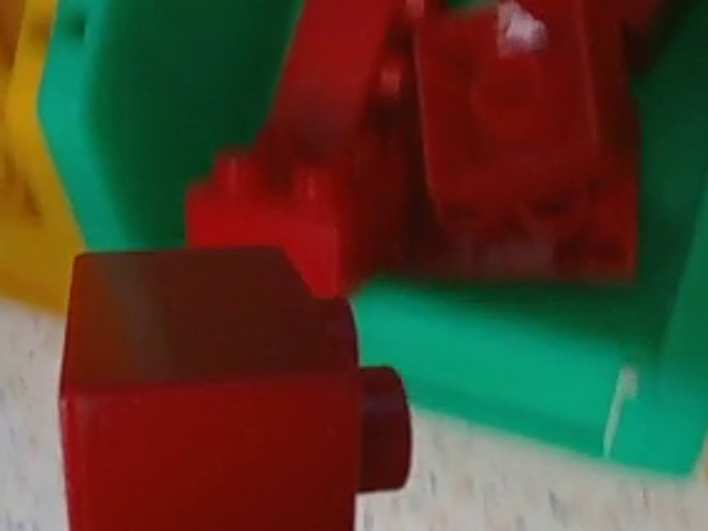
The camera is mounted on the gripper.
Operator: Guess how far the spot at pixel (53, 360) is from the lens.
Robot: Estimated at 0.261 meters.
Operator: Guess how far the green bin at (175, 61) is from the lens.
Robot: Estimated at 0.193 meters.
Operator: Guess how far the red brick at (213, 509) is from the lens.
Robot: Estimated at 0.064 meters.
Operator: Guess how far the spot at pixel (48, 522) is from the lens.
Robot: Estimated at 0.256 meters.
